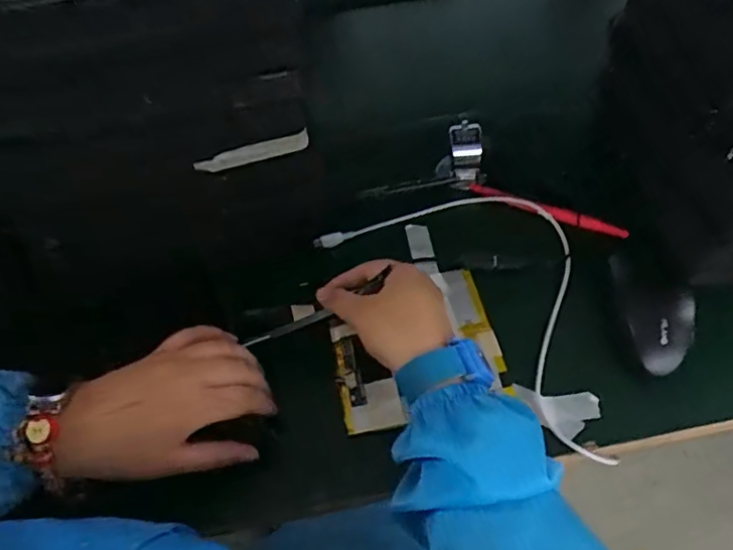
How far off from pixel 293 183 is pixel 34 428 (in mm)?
259

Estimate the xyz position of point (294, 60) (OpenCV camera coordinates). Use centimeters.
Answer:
(-8.4, -25.2, 67.5)

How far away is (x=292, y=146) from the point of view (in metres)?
0.447

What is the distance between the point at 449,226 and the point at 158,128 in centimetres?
26.0

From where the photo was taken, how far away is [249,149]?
17.21 inches

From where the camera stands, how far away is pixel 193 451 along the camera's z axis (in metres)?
0.363

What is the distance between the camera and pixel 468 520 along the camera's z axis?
29.3cm

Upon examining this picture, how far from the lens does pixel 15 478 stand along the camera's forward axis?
1.064ft

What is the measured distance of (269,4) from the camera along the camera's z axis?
1.871ft

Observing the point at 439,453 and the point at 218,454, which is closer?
the point at 439,453

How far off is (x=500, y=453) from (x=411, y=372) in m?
0.069

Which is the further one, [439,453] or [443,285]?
[443,285]

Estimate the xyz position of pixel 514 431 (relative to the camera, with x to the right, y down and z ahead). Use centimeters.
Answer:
(7.9, 8.4, 30.2)

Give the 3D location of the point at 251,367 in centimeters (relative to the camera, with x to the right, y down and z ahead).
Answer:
(-7.7, 6.2, 38.7)

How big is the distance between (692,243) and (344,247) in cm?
28.8

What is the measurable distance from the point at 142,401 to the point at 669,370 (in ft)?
1.177

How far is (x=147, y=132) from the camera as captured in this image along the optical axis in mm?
476

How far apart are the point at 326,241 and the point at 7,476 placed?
11.52 inches

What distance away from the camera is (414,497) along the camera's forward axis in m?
0.313

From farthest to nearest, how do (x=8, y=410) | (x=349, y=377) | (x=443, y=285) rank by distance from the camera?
(x=443, y=285), (x=349, y=377), (x=8, y=410)

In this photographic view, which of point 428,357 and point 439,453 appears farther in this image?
point 428,357

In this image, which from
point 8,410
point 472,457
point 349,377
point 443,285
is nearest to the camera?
point 472,457

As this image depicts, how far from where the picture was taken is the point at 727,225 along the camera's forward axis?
1.336ft
